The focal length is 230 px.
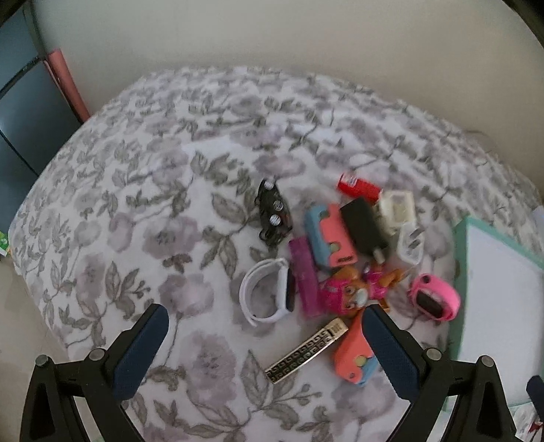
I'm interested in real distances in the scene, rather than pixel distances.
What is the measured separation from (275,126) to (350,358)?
31.0 cm

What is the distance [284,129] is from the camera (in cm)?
32.1

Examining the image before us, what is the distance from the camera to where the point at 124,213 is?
27.3cm

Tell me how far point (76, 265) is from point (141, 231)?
0.128 metres

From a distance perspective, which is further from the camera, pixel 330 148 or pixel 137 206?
pixel 330 148

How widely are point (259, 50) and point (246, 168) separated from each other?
411 mm

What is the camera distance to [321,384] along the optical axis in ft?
0.538

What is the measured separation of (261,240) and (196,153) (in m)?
0.170

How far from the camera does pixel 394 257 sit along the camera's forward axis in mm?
193

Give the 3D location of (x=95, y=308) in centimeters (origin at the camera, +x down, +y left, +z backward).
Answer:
(10.3, 22.0, -20.4)

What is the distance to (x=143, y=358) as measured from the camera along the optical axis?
0.225 feet

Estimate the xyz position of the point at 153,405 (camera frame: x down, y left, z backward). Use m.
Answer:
(0.184, 0.120, -0.149)

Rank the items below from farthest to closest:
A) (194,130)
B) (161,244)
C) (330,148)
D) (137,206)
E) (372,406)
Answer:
(194,130)
(330,148)
(137,206)
(161,244)
(372,406)

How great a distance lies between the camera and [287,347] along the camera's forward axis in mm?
185

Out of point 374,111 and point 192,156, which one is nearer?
point 192,156

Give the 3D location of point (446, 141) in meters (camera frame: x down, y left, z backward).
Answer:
(-0.164, -0.339, -0.328)

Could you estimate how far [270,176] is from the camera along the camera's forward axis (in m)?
0.288

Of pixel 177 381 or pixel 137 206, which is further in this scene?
pixel 137 206

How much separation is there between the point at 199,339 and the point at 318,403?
0.130 meters

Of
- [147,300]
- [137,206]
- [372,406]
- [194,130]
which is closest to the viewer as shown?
[372,406]

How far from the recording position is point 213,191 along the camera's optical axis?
11.01 inches

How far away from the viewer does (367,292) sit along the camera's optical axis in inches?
7.02

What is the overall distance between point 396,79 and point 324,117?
0.814 ft
